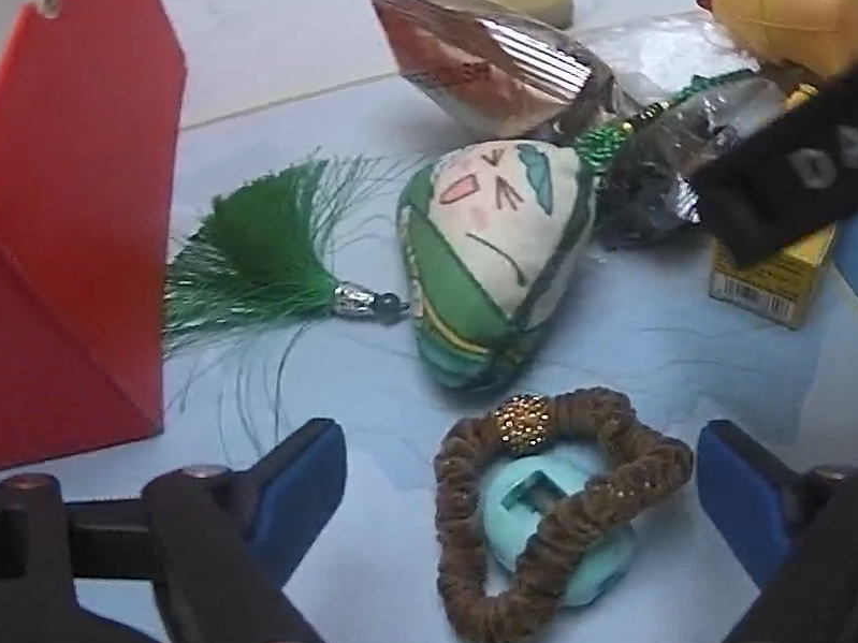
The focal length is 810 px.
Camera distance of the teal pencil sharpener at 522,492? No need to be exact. 19 cm
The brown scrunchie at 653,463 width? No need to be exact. 7 cm
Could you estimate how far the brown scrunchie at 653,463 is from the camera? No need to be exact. 17 cm
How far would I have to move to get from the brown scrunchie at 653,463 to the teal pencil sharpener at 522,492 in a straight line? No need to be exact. 4 cm
